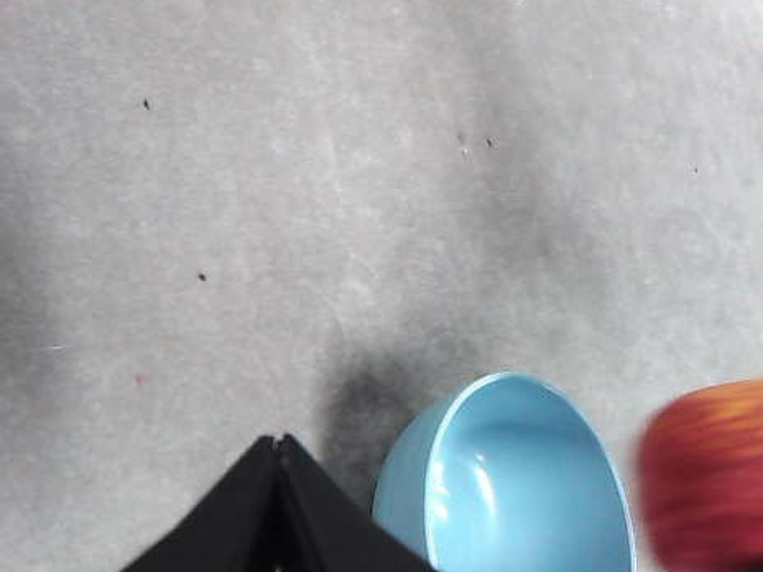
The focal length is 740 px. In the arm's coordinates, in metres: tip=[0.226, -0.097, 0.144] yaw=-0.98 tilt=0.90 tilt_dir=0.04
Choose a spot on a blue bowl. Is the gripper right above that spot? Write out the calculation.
Blue bowl: pixel (499, 487)
Where the gripper would land: (36, 542)
Gap right in the picture ~ 0.212 m
Gap up in the picture ~ 0.030 m
Picture right, in the arm's axes = (cos(yaw), sin(yaw)) = (cos(-0.98), sin(-0.98)) = (0.557, -0.830)
Picture up, in the arm's axes = (-sin(yaw), cos(yaw)) = (0.830, 0.557)
Move = gap right * picture right + gap up * picture up = 0.212 * (0.557, -0.830) + 0.030 * (0.830, 0.557) = (0.143, -0.159) m
Target = tip + move = (0.226, -0.097) + (0.143, -0.159) = (0.369, -0.256) m
Length of the move = sqrt(0.143**2 + (-0.159)**2) = 0.214 m
Lined up (within 0.02 m)? 0.214 >= 0.02, so no
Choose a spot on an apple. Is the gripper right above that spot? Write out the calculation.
Apple: pixel (714, 447)
Where the gripper would land: (36, 542)
Gap right in the picture ~ 0.178 m
Gap up in the picture ~ 0.026 m
Picture right, in the arm's axes = (cos(yaw), sin(yaw)) = (cos(-0.98), sin(-0.98)) = (0.557, -0.830)
Picture up, in the arm's axes = (-sin(yaw), cos(yaw)) = (0.830, 0.557)
Move = gap right * picture right + gap up * picture up = 0.178 * (0.557, -0.830) + 0.026 * (0.830, 0.557) = (0.121, -0.133) m
Target = tip + move = (0.226, -0.097) + (0.121, -0.133) = (0.347, -0.230) m
Length of the move = sqrt(0.121**2 + (-0.133)**2) = 0.180 m
Lined up (within 0.02 m)? 0.180 >= 0.02, so no
